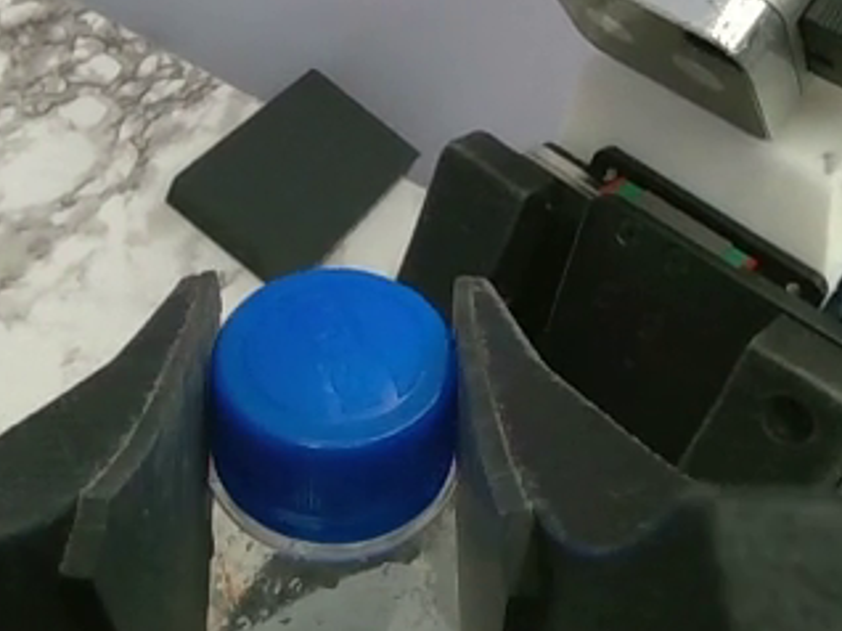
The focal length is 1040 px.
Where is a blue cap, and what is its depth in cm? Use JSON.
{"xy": [332, 364], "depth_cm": 12.1}
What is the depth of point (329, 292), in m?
0.129
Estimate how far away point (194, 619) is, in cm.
11.2
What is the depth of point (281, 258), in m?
0.628
